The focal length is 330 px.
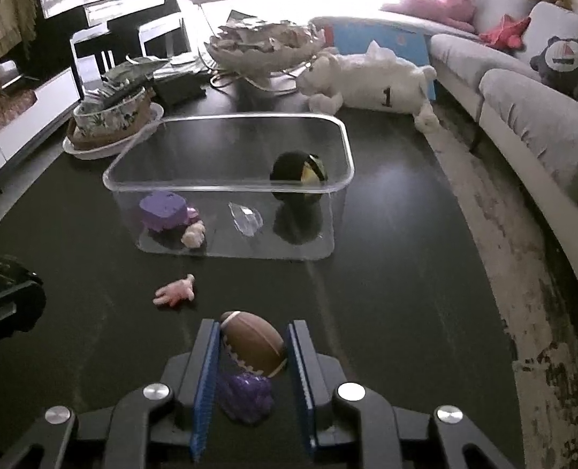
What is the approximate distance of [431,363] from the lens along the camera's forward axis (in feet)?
0.80

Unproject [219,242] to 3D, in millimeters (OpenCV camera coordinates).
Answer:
(-67, 8, 314)

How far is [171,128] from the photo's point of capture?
1.225 feet

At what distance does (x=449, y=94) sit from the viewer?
1656mm

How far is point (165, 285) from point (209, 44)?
0.60 meters

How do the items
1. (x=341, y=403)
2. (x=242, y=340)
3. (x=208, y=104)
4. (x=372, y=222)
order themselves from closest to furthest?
(x=341, y=403)
(x=242, y=340)
(x=372, y=222)
(x=208, y=104)

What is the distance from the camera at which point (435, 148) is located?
1288mm

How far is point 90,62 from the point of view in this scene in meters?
1.79

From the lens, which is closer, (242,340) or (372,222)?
(242,340)

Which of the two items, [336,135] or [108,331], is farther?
[336,135]

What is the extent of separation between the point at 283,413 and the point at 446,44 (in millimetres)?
1741

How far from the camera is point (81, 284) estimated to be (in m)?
0.30

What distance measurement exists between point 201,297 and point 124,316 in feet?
0.25

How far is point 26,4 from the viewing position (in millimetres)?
988

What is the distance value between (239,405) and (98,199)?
354 mm

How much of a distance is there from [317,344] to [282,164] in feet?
0.62

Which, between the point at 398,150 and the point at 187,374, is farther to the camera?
the point at 398,150

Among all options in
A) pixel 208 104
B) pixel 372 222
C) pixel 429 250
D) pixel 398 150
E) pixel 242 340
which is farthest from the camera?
pixel 208 104

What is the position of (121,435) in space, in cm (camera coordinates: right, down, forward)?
(-3.5, 4.3, 5.4)

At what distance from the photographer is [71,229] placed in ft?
1.19

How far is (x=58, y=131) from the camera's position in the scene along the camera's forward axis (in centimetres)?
162.5

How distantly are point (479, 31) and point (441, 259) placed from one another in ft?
7.52

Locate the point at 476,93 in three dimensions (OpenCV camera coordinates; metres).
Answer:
(0.801, -0.589, 1.131)
